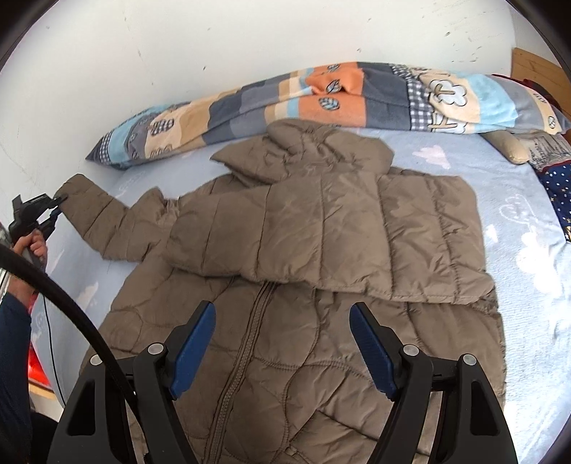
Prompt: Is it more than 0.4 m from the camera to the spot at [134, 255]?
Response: Nope.

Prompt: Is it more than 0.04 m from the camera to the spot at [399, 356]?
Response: Yep.

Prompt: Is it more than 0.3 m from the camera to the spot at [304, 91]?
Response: Yep.

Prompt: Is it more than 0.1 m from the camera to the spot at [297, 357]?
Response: Yep.

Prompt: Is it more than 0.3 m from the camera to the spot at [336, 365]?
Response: Nope.

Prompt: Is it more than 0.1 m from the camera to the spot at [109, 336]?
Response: Yep.

